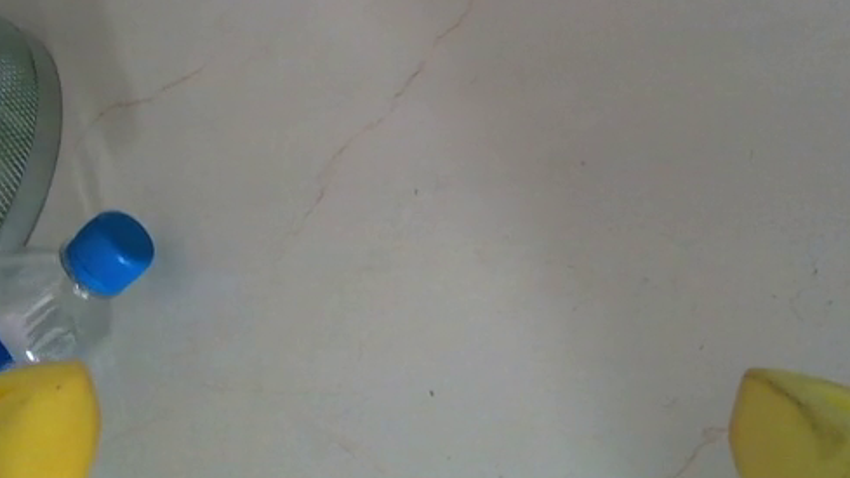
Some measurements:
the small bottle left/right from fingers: Left: 162mm
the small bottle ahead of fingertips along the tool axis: 159mm
